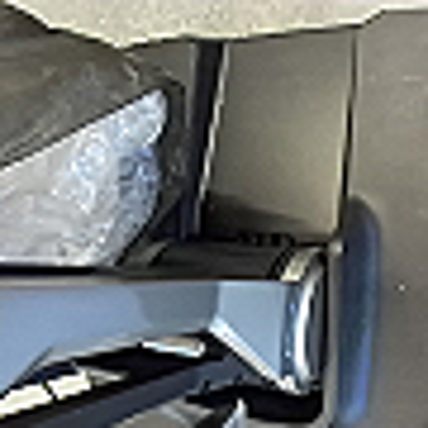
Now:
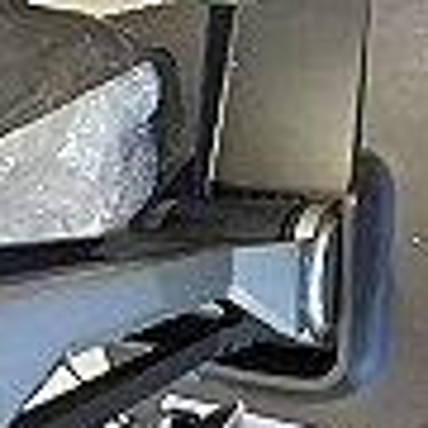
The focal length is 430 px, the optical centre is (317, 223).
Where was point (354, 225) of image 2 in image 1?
[340, 273]
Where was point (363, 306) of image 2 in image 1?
[350, 355]
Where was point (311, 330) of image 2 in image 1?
[296, 378]
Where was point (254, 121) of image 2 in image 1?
[243, 159]
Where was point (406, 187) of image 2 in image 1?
[393, 234]
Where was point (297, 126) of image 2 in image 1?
[286, 166]
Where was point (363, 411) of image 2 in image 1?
out of view
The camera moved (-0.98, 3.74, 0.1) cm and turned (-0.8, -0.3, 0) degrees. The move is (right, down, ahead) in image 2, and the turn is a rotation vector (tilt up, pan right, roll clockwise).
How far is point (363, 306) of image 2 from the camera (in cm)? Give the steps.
In image 1: (350, 355)
Lens distortion: small
With the camera's turn undone = (350, 355) rotated by (0.8, 0.3, 0) degrees = (352, 349)
Parallax in y = 349 − 306 = 43 px
Pixels from centre = 349 − 223 = 126 px
Depth = (focal length × move down − pixels from centre × move ahead) / parallax = (430 × 3.74 − 126 × 0.1) / 43 = (1608.2 − 12.6) / 43 = 1595.6 / 43 = 37.1 cm
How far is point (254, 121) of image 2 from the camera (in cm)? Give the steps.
In image 1: (243, 159)
Lens distortion: small
With the camera's turn undone = (243, 159) rotated by (0.8, 0.3, 0) degrees = (245, 153)
Parallax in y = 153 − 121 = 32 px
Pixels from centre = 153 − 223 = -70 px
Depth = (focal length × move down − pixels from centre × move ahead) / parallax = (430 × 3.74 − (-70) × 0.1) / 32 = (1608.2 − (-7)) / 32 = 1615.2 / 32 = 50.5 cm
